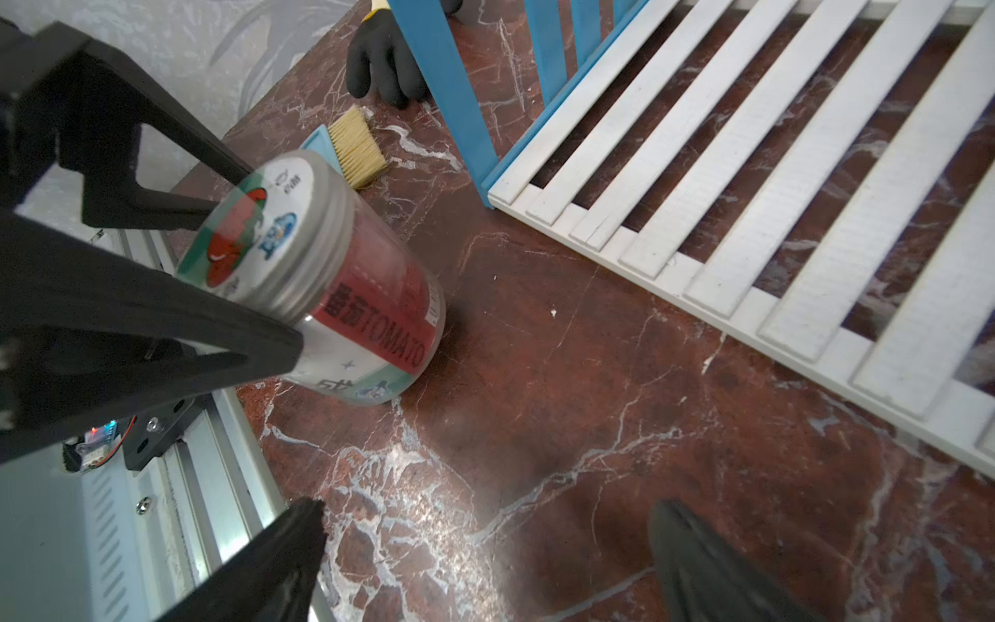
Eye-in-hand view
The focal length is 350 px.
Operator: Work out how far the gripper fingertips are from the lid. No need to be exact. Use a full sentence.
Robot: The distance from the fingertips to the lid is 10 cm.
